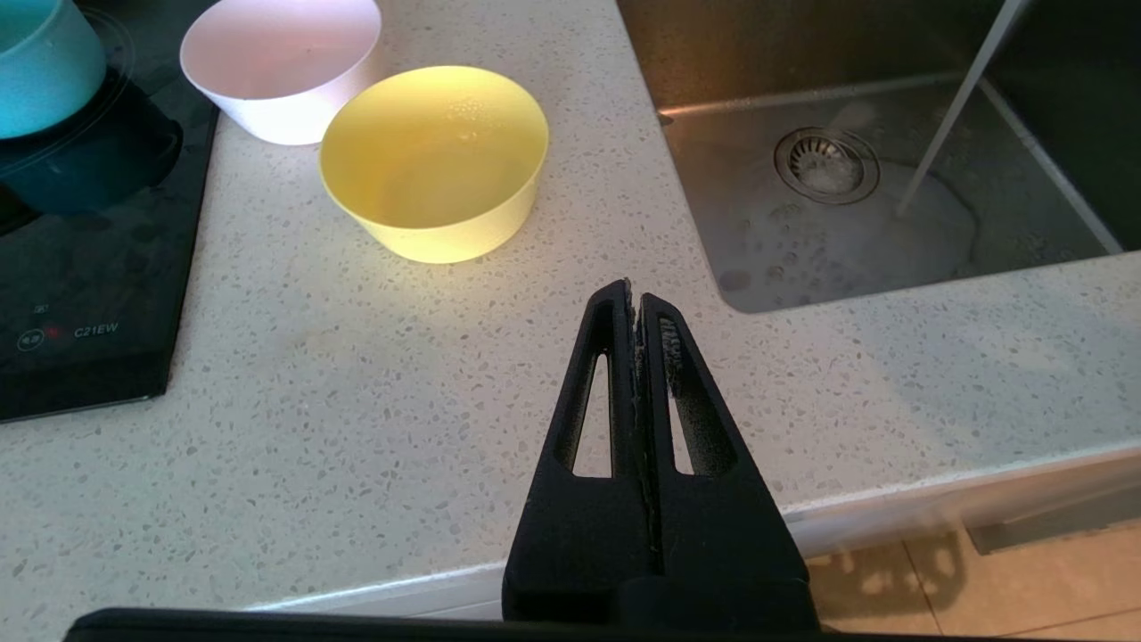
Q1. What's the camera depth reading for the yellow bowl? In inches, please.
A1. I'd estimate 13.9 inches.

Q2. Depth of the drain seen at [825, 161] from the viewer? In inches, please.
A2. The drain seen at [825, 161] sits about 26.1 inches away.

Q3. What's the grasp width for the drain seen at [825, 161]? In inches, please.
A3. 4.4 inches, roughly.

